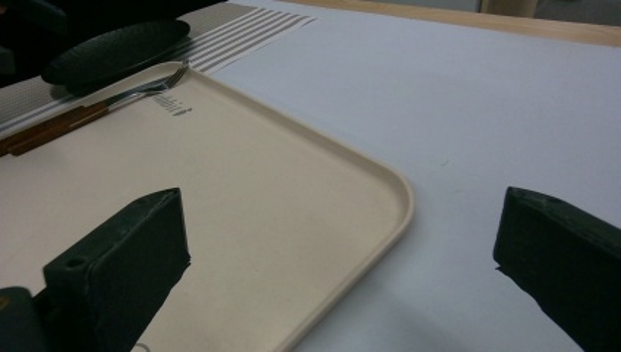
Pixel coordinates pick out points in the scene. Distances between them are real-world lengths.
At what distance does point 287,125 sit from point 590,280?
0.219 m

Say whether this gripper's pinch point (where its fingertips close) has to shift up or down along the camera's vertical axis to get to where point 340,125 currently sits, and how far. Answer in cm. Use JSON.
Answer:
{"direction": "up", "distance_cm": 4.8}

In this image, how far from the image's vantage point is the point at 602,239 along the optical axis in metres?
0.064

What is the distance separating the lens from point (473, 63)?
0.974ft

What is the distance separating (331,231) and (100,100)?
1.117 ft

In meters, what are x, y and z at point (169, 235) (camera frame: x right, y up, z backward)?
(-0.035, -0.015, -0.079)

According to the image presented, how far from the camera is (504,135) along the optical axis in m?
0.221

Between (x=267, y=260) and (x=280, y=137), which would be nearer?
(x=267, y=260)

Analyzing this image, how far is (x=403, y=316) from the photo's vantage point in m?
0.145

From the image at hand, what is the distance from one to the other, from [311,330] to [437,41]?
322 mm

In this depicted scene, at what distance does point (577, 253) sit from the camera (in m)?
0.067

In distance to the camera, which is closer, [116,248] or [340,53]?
[116,248]

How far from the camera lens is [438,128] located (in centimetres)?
23.8

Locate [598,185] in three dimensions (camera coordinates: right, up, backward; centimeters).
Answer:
(16.3, -0.6, -17.8)

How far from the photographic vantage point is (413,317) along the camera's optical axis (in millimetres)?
144

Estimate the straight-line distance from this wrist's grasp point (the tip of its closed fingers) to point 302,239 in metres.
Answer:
0.077

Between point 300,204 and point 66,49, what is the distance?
59.5 cm

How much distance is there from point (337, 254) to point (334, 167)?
6.8 cm

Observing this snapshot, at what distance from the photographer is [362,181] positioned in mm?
208

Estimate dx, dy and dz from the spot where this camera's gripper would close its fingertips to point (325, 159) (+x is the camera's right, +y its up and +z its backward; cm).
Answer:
(0.3, 1.8, -11.6)

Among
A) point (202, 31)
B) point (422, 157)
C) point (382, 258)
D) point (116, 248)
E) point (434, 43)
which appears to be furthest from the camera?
point (202, 31)

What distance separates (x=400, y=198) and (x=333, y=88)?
15.6 centimetres

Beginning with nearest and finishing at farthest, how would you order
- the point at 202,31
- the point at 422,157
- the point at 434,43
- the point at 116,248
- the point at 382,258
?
the point at 116,248, the point at 382,258, the point at 422,157, the point at 434,43, the point at 202,31

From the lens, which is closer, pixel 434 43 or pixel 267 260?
pixel 267 260

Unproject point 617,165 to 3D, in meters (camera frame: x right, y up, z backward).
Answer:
(0.181, 0.006, -0.186)

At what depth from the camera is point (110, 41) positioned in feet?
1.666

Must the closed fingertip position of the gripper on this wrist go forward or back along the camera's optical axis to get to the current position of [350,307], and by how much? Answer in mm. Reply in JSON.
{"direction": "forward", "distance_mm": 40}
